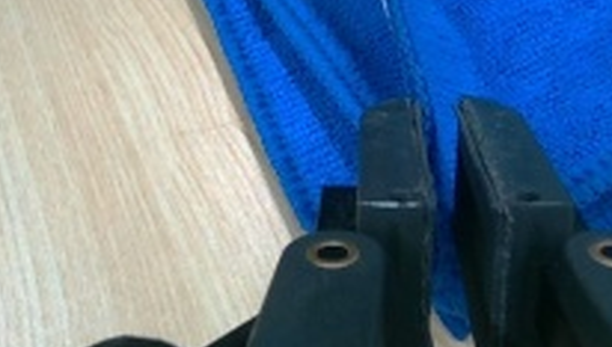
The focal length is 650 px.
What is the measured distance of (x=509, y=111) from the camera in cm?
9.3

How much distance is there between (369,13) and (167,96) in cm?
5.8

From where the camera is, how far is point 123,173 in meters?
0.152

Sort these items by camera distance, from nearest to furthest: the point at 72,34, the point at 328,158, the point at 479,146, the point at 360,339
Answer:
the point at 360,339 < the point at 479,146 < the point at 328,158 < the point at 72,34

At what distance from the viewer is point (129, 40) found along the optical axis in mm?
169

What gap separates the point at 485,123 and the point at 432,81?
2.5 cm

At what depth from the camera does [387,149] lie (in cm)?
8.7

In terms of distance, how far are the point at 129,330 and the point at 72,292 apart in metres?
0.016

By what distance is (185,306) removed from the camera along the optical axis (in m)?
0.137

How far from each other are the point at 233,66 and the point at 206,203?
31 millimetres

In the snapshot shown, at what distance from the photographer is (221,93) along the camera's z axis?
15.8 cm

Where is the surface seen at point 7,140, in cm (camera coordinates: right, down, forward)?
(-7.0, -0.8, 16.0)

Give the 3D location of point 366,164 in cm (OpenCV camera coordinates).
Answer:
(0.8, -0.1, 8.3)

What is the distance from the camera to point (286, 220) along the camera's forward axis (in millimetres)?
137

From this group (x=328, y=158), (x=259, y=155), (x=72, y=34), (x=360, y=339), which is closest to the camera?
(x=360, y=339)

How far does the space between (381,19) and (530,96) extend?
0.032 meters

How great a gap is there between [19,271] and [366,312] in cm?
10.6

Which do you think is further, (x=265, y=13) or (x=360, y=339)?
(x=265, y=13)

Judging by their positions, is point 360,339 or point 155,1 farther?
point 155,1

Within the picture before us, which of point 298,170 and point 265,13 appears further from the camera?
point 265,13

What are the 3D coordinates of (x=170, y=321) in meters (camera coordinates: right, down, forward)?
(-0.026, 0.029, 0.136)

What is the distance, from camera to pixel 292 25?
0.138 metres

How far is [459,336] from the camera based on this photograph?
0.368 ft
